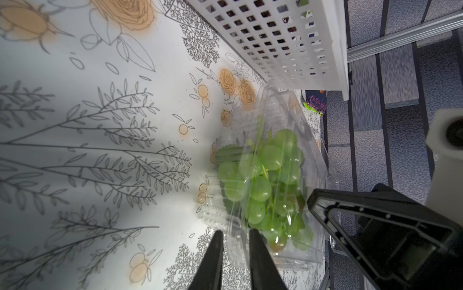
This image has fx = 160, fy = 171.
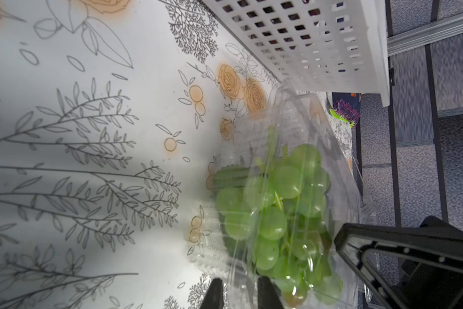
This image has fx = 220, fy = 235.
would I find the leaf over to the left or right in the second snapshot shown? left
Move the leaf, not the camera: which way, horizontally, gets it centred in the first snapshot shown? right
